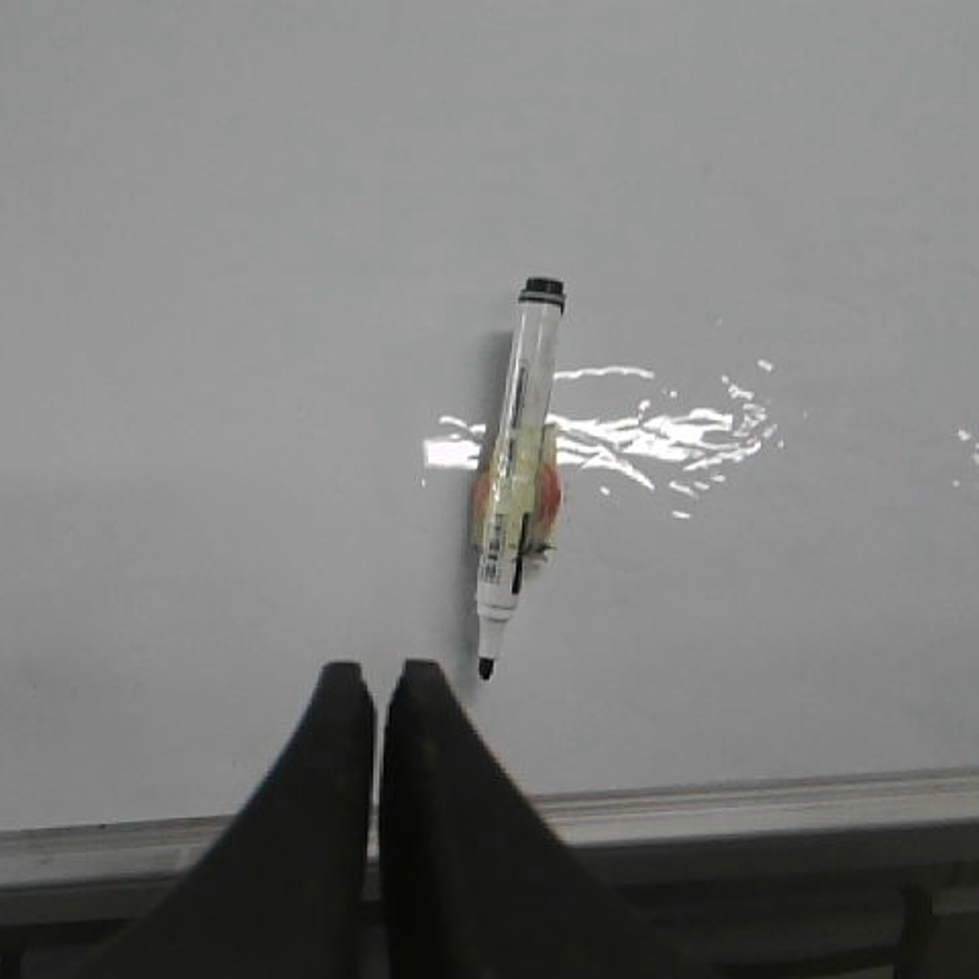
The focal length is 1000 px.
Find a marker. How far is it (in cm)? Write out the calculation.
Pixel: (517, 449)
Endpoints: (482, 678), (543, 278)
Size in pixels = sqrt((543 - 482)^2 + (678 - 278)^2) = 405 px
Real size ≈ 13.3 cm
Distance = focal length * real size / size in pixels = 1000 * 13.3 / 405 = 32.8 cm
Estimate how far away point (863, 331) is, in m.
0.358
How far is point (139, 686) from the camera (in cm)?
34.8
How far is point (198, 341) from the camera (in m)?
0.353
